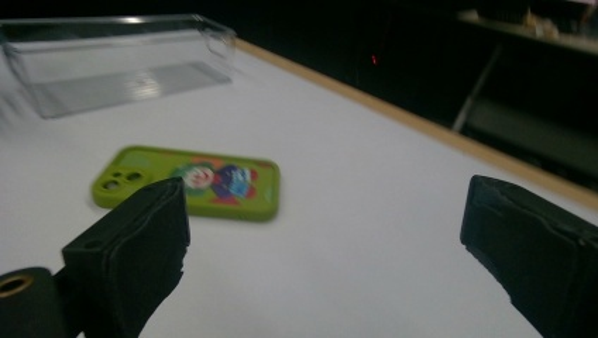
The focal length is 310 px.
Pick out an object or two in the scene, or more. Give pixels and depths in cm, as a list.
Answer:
- case [191, 182]: 26.5 cm
- tray [112, 64]: 34.5 cm

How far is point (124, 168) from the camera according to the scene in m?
0.264

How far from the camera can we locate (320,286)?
0.709 ft

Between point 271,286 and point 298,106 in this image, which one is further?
point 298,106

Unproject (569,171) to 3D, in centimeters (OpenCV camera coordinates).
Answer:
(125.5, 1.1, 141.0)

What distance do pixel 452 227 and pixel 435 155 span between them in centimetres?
14.0

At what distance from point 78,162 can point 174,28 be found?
0.919 ft

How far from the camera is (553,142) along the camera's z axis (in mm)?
1410

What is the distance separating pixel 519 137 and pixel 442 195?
149.5 cm

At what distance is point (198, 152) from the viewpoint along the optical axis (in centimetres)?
29.7

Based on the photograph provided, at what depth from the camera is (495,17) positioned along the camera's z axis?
1.036 metres

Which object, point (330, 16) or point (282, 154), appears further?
point (330, 16)

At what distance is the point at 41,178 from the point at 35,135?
0.072 meters

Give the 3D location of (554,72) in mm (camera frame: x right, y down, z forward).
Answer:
(1191, -447, 1412)

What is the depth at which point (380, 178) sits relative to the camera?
340 millimetres

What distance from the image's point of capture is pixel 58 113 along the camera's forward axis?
334mm

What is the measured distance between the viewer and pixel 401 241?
0.264 meters

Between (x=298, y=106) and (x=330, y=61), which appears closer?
(x=298, y=106)
